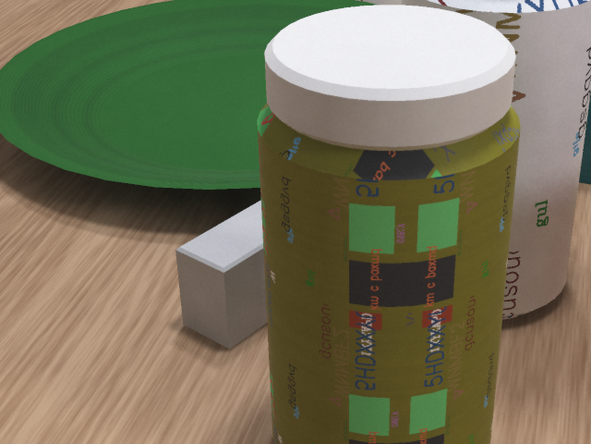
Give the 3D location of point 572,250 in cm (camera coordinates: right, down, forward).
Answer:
(10.8, 1.1, 39.8)

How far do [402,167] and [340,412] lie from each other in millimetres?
73

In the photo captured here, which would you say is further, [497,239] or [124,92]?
[124,92]

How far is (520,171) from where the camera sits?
0.322 meters

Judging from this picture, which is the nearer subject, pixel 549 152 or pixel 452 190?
pixel 452 190

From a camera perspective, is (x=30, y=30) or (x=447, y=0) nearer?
(x=447, y=0)

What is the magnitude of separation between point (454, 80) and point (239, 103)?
30.4 centimetres

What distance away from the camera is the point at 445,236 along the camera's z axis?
9.28 inches

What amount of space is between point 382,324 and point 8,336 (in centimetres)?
16.7

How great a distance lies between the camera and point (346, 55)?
9.35 inches

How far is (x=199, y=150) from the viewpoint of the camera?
473mm

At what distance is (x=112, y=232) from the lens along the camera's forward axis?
16.47 inches

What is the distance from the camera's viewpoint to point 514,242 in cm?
33.6

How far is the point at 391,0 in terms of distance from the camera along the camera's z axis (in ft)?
1.947

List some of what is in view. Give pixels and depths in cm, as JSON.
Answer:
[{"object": "jar", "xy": [386, 224], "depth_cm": 23.2}]

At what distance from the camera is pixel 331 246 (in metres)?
0.239

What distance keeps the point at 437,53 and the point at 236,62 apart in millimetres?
340

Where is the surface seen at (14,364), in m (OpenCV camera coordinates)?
(-0.095, 0.048, 0.344)
